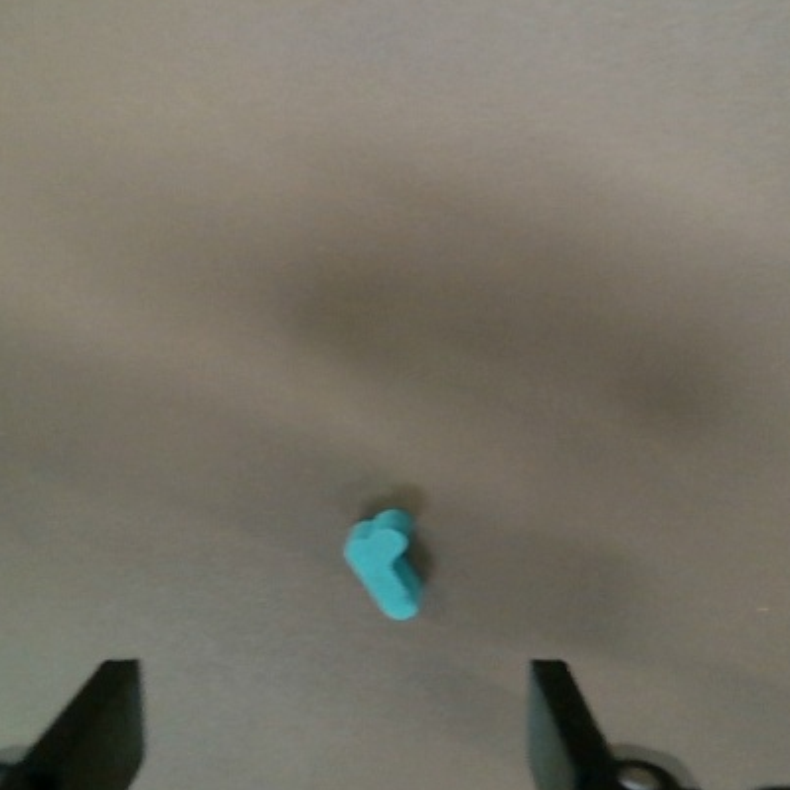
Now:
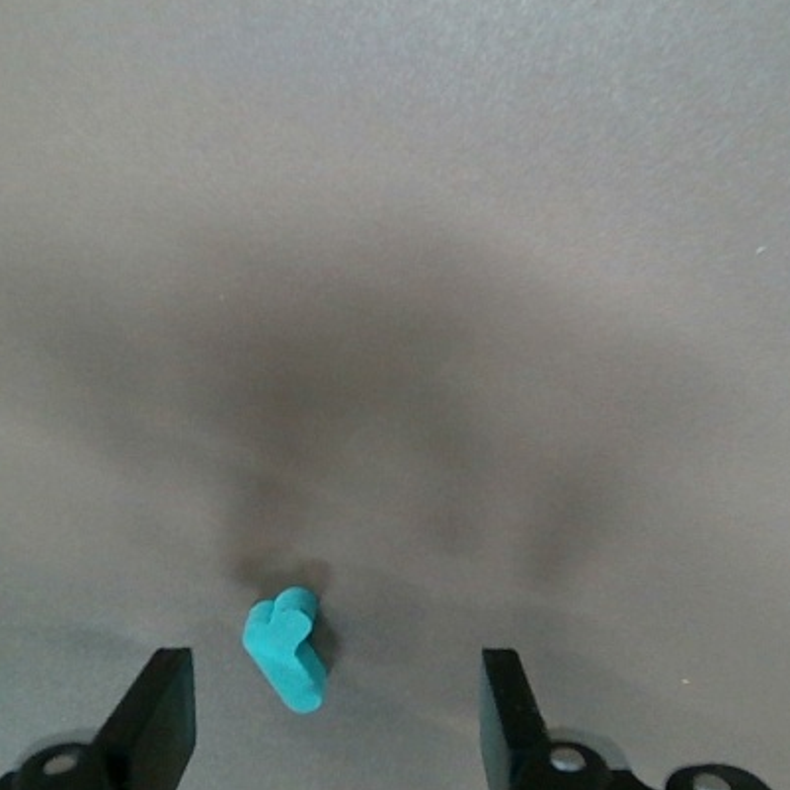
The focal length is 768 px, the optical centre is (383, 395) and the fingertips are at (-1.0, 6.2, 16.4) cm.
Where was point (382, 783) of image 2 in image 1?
[473, 686]
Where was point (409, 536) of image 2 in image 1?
[499, 466]
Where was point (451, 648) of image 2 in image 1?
[539, 571]
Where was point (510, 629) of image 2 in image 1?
[598, 557]
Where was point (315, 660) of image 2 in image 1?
[410, 574]
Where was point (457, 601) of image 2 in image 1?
[549, 531]
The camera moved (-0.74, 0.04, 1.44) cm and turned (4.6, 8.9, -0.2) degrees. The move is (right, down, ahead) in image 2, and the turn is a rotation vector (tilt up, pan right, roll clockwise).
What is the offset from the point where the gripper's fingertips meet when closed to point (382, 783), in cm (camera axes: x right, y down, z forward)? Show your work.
Match in image 1: (473, 686)
Lens distortion: small
Corrected for the turn = (473, 686) rotated by (-4.6, -8.9, 0.2) degrees = (353, 757)
Shift in x = 353 - 382 = -29 px
Pixels from centre = 353 - 383 = -30 px
Depth = (focal length × move right - pixels from centre × move ahead) / shift = (768 × (-0.74) - (-30) × 1.44) / (-29) = (-568.32 - (-43.2)) / (-29) = -525.12 / (-29) = 18.1 cm
Right of the camera = (x - centre x) × depth / focal length = (382 - 383) × 18.1 / 768 = 0.0 cm
Down from the camera = (y - centre y) × depth / focal length = (783 - 395) × 18.1 / 768 = 9.1 cm
Offset = (right, down, depth) - fingertips = (0.0, 9.1, 18.1) - (-1.0, 6.2, 16.4) = (1.0, 2.9, 1.7) cm
Between the fingers? no
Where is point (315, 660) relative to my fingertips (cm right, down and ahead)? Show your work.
Match in image 1: (410, 574)
Lens distortion: small
Corrected for the turn = (410, 574) rotated by (-4.6, -8.9, 0.2) degrees = (289, 642)
Shift in x = 289 - 315 = -26 px
Pixels from centre = 289 - 383 = -94 px
Depth = (focal length × move right - pixels from centre × move ahead) / shift = (768 × (-0.74) - (-94) × 1.44) / (-26) = (-568.32 - (-135.36)) / (-26) = -432.96 / (-26) = 16.7 cm
Right of the camera = (x - centre x) × depth / focal length = (315 - 383) × 16.7 / 768 = -1.5 cm
Down from the camera = (y - centre y) × depth / focal length = (660 - 395) × 16.7 / 768 = 5.8 cm
Offset = (right, down, depth) - fingertips = (-1.5, 5.8, 16.7) - (-1.0, 6.2, 16.4) = (-0.5, -0.4, 0.3) cm
Between the fingers? yes
